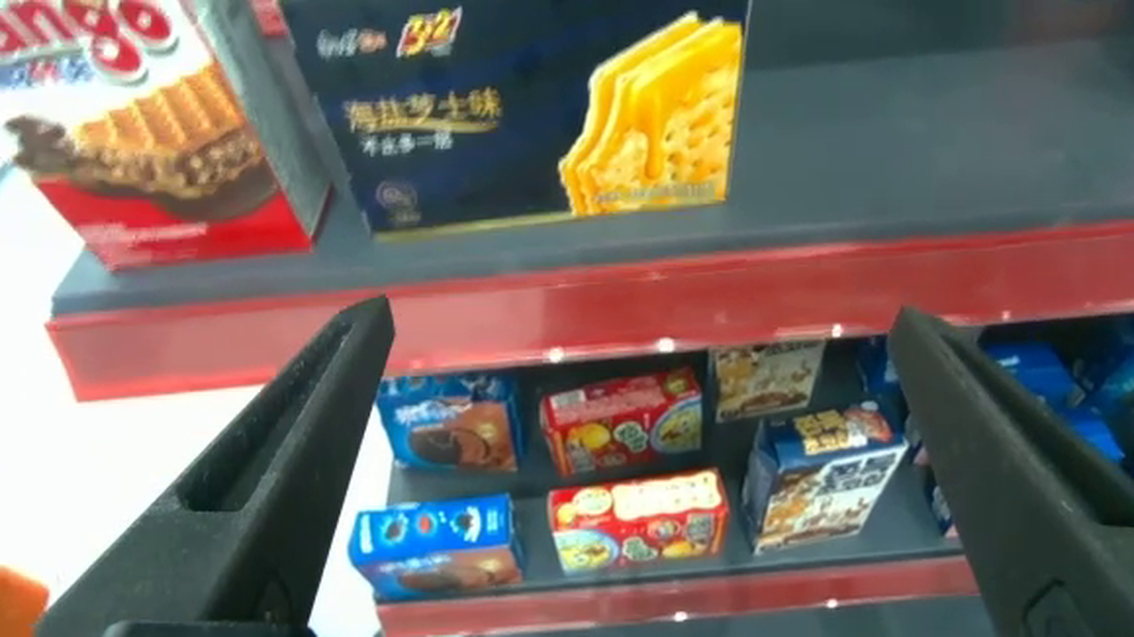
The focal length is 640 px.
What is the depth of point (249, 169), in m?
0.24
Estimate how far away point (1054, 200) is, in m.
0.26
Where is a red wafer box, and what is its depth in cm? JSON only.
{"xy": [149, 128], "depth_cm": 22.2}
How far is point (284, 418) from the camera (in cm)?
9.5
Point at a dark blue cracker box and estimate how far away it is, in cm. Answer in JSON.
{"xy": [533, 108], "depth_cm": 23.3}
